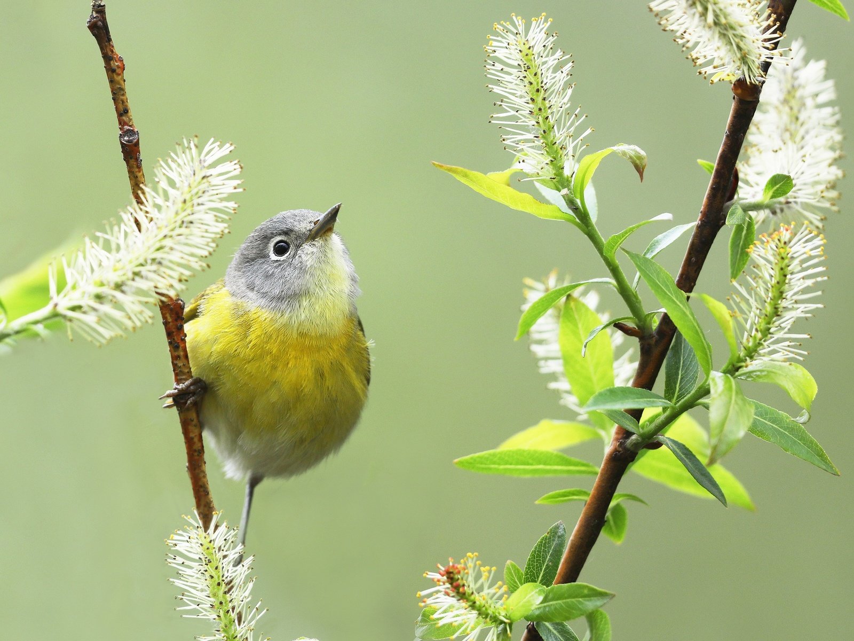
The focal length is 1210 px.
Q1. Jaw opening for the fuzzy white flower spike near <794, 141>?
[A] 0.5 inches
[B] 0.9 inches
[C] 4.0 inches
[D] 1.9 inches
A1. B

Q2. How big is the fuzzy white flower spike near <794, 141> along its longest side?
[A] 3.3 inches
[B] 1.8 inches
A2. B

Q3. I want to know how far the fuzzy white flower spike near <794, 141> is from the camera.
[A] 12.3 inches
[B] 7.3 inches
A3. A

Q4. How long is the green stem near <599, 246> physically?
[A] 1.7 inches
[B] 7.7 inches
[C] 4.7 inches
[D] 2.8 inches
A4. A

